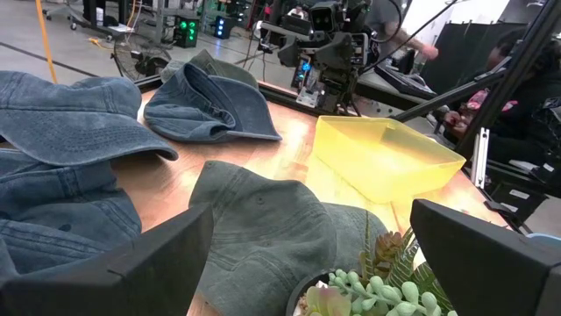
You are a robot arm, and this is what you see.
1. If the image were mirrored left-to-right, which side would the small potted succulent at (368, 285) be on relative to the grey-green hat at (262, 223), right or left?
left
2. Which sideways nudge to the small potted succulent at (368, 285) is the risky one with the grey-green hat at (262, 223) nearby, left or right from the camera's view?
left
3. Subtracting the camera distance of the grey-green hat at (262, 223) from that of the small potted succulent at (368, 285), is the result negative or positive?
negative
4. Judging sizes from this photo as if everything were the same distance away, would you underestimate or overestimate the size of the grey-green hat at (262, 223) relative to the small potted succulent at (368, 285)?
underestimate
